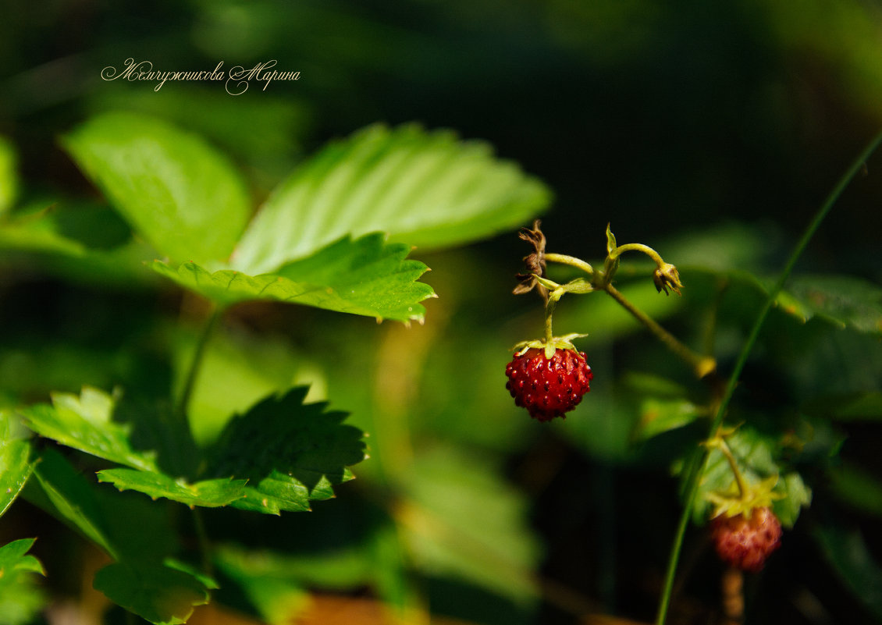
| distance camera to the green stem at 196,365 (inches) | 4.8 |
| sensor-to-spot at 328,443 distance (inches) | 4.2 |
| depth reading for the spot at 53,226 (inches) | 5.4 |
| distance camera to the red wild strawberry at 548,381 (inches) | 4.0 |
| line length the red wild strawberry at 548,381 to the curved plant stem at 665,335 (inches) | 0.8 |
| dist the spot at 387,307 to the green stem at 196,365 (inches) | 1.4 |
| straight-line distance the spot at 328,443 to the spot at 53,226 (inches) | 2.6 |
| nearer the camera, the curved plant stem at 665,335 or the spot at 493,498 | curved plant stem at 665,335 |
